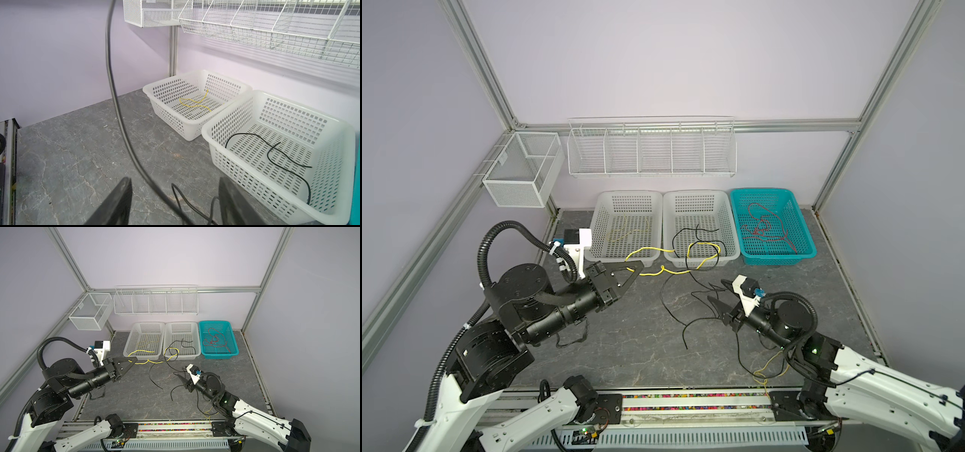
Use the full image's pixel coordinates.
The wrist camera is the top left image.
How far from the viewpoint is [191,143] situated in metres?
0.490

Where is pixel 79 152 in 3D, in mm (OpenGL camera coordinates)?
(-288, -106, -440)

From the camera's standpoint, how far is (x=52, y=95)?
575 mm

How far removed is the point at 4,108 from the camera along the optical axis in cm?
50.7

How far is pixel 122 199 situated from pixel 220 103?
63.3cm

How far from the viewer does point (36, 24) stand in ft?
1.506

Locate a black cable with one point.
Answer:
(119, 118)

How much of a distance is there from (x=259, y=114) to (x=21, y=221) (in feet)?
2.243

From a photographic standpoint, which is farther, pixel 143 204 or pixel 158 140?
pixel 158 140

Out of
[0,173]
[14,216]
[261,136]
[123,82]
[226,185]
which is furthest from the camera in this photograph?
[123,82]

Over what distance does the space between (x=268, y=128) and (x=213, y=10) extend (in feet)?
1.588

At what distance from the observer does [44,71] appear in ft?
1.735

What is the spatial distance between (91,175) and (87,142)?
119mm

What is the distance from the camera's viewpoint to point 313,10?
0.420 meters

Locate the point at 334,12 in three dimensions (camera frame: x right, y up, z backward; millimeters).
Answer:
(402, 244, -393)

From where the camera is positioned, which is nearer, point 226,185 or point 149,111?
point 226,185

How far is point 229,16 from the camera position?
1.913 ft

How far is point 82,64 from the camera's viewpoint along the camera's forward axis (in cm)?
59.8
